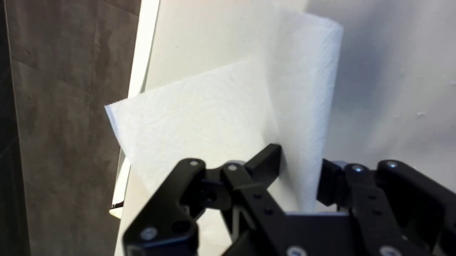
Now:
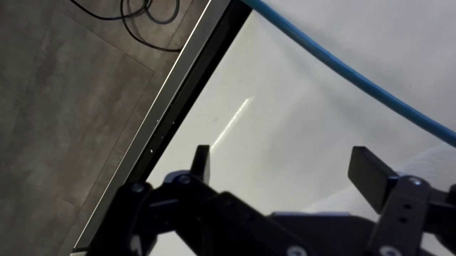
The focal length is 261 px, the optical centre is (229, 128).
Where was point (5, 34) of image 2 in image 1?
[65, 36]
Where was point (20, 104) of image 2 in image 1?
[89, 99]
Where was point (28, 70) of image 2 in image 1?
[89, 65]
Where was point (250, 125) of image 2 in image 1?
out of view
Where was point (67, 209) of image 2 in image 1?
hidden
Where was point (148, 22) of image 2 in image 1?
out of view
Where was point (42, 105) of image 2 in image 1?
[106, 97]
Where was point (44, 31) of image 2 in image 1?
[94, 24]
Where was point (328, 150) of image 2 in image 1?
out of view
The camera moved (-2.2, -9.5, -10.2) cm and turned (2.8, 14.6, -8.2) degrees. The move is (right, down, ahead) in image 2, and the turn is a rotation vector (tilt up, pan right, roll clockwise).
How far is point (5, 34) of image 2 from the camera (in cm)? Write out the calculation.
In image 1: (65, 36)
Lens distortion: small
With the camera's turn undone = (65, 36) rotated by (-2.8, -14.6, 8.2) degrees = (-24, -1)
Shift in y = -1 - 34 = -35 px
Pixels from centre = -1 - 128 = -129 px
Depth = (focal length * move down - pixels from centre * move ahead) / shift = (261 * (-9.5) - (-129) * (-10.2)) / (-35) = (-2479.5 - 1315.8) / (-35) = -3795.3 / (-35) = 108.4 cm
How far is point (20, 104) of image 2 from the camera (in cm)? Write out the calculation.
In image 1: (89, 99)
Lens distortion: small
With the camera's turn undone = (89, 99) rotated by (-2.8, -14.6, 8.2) degrees = (-5, 79)
Shift in x = -5 - 20 = -25 px
Pixels from centre = -5 - 229 = -234 px
Depth = (focal length * move right - pixels from centre * move ahead) / shift = (261 * (-2.2) - (-234) * (-10.2)) / (-25) = (-574.2 - 2386.8) / (-25) = -2961 / (-25) = 118.4 cm
